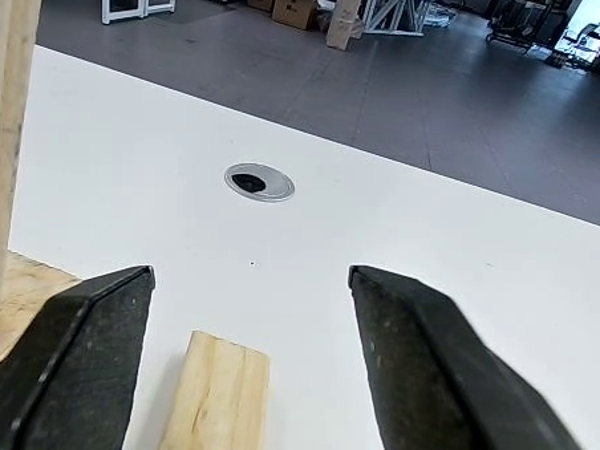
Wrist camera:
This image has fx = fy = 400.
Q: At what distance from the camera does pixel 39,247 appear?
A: 20.8 centimeters.
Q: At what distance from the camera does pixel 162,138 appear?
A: 34.3 centimeters.
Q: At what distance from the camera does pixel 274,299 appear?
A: 22.5 centimeters.
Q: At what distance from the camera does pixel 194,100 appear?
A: 42.7 centimeters.
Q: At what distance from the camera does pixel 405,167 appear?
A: 41.7 centimeters.
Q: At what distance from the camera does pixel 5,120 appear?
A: 9.9 centimeters.
